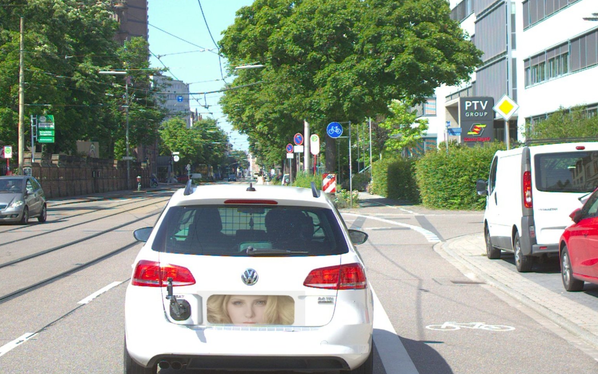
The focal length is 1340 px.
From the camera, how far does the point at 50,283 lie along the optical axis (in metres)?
18.0

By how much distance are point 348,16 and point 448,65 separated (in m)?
4.31

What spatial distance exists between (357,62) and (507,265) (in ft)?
100

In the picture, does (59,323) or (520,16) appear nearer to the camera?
(59,323)

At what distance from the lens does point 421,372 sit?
1028 cm

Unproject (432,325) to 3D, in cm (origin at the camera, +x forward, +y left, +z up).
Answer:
(1373, -137, -141)

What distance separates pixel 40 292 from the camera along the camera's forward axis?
16832 millimetres

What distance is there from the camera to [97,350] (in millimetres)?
11201

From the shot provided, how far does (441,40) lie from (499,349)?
42148 mm

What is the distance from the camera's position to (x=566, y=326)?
13539 millimetres

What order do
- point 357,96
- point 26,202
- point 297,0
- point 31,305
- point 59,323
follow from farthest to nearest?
1. point 297,0
2. point 357,96
3. point 26,202
4. point 31,305
5. point 59,323

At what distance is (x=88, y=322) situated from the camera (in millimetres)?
13367

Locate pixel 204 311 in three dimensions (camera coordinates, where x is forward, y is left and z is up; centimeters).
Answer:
(823, 58, -76)

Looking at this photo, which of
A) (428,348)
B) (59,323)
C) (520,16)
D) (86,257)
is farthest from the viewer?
(520,16)

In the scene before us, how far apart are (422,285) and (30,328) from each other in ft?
23.2

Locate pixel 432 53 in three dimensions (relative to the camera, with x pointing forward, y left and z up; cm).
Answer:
(5101, -505, 506)

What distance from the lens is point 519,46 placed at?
74464 mm

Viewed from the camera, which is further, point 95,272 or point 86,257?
point 86,257

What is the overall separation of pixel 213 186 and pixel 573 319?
230 inches

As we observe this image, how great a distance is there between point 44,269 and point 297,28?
33548mm

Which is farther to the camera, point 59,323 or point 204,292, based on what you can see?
point 59,323

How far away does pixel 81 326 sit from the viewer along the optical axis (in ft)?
43.4

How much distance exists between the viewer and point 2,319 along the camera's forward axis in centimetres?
1364
